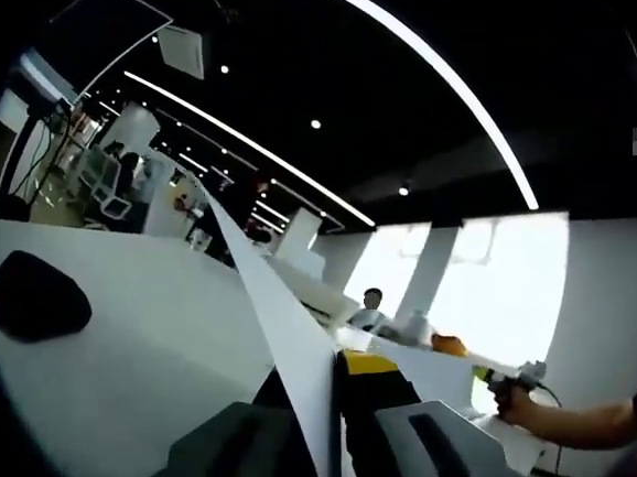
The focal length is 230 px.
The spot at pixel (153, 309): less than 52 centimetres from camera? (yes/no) yes
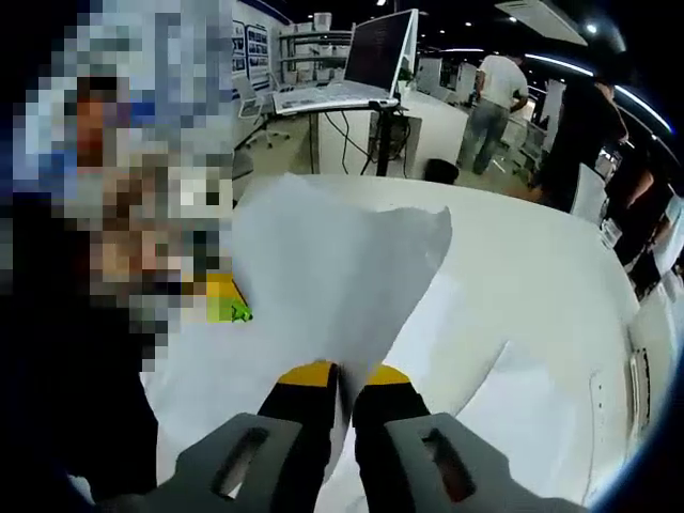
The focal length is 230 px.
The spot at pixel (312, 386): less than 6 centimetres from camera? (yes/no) no
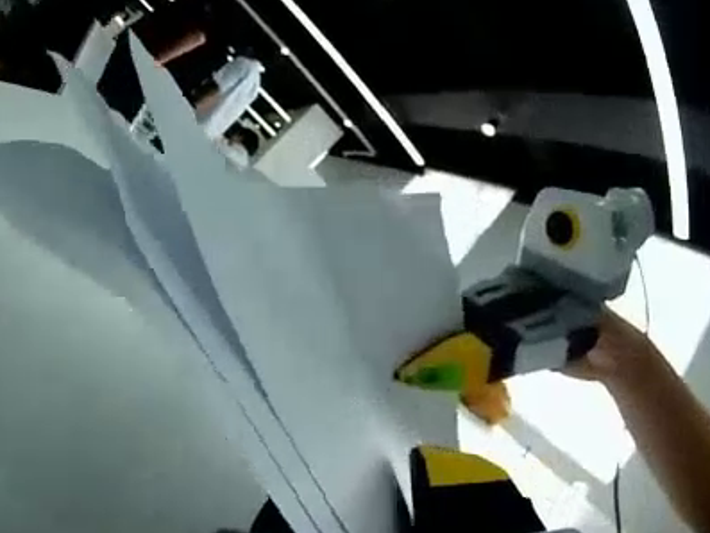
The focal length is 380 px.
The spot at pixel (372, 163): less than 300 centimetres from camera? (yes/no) no
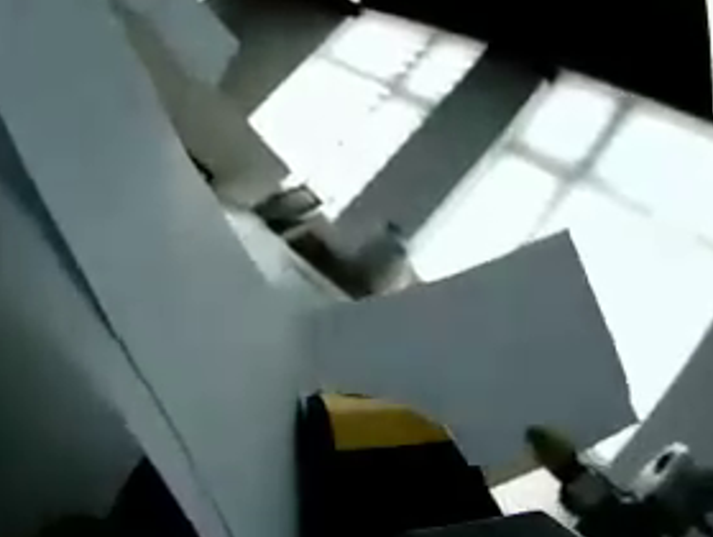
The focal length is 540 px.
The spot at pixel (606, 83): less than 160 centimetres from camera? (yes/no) no
